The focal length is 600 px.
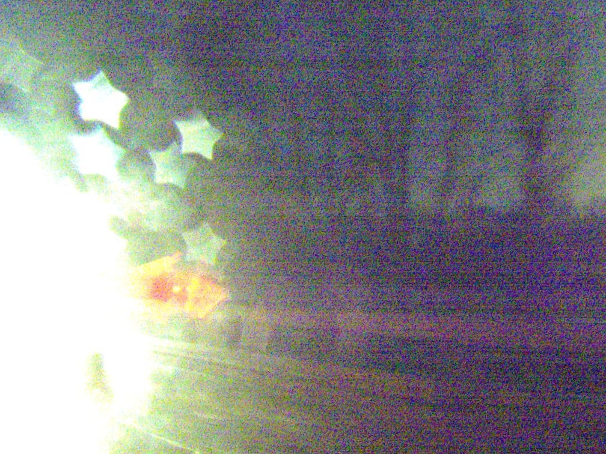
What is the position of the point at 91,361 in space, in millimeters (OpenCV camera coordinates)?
(-3564, 2236, 10621)

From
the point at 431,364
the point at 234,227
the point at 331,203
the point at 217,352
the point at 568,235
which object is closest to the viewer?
the point at 568,235

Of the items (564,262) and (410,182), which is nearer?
(564,262)

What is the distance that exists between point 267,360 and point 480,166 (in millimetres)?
12481

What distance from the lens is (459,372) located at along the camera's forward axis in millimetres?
19272

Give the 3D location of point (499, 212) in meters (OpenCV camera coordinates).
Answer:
(8.11, -0.60, 24.03)

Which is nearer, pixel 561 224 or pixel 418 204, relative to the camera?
pixel 561 224

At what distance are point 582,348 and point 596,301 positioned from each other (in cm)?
4196

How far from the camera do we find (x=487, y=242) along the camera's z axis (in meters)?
23.5

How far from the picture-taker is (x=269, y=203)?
21.5 metres

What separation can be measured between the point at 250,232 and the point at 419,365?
711 cm

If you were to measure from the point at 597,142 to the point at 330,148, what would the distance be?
12.5 meters

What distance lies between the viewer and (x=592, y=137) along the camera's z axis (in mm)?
13395

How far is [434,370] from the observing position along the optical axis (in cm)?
1816

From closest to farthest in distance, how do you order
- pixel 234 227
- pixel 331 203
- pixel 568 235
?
pixel 568 235, pixel 234 227, pixel 331 203

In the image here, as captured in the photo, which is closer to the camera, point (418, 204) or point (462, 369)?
point (462, 369)

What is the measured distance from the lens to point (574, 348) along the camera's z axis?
3203cm

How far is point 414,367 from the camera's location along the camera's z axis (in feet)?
54.2

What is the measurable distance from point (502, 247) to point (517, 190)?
10.5 m

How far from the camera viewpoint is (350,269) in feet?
80.9

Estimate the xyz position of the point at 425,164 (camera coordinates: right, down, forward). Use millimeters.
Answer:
(4841, -2390, 23249)

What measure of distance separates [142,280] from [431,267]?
62.4 meters

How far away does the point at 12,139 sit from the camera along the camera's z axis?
18.3 meters
